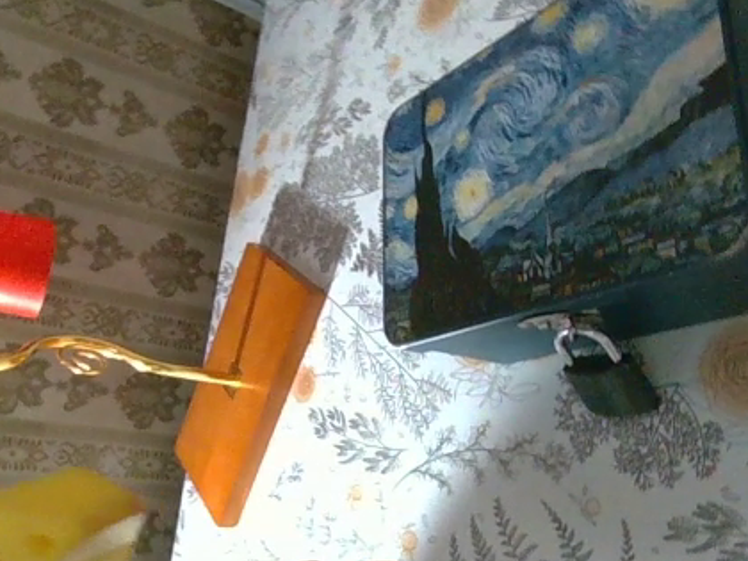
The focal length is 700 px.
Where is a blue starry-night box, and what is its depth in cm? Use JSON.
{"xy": [618, 164], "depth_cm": 24.7}
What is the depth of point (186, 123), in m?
0.75
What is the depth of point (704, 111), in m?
0.22
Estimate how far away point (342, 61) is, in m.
0.56
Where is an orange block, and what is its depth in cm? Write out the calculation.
Location: (273, 307)
Opposite edges: (204, 500), (287, 265)
Size in pixels = √((287 - 204)² + (500 - 265)²) = 249 px
True size ≈ 21.2 cm
Depth = focal length · true size / size in pixels = 700 · 21.2 / 249 = 59.6 cm
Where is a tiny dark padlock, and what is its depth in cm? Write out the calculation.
Location: (609, 383)
Opposite edges: (577, 391), (627, 357)
Size in pixels = √((627 - 577)² + (391 - 357)²) = 60 px
True size ≈ 2.7 cm
Depth = focal length · true size / size in pixels = 700 · 2.7 / 60 = 31.5 cm
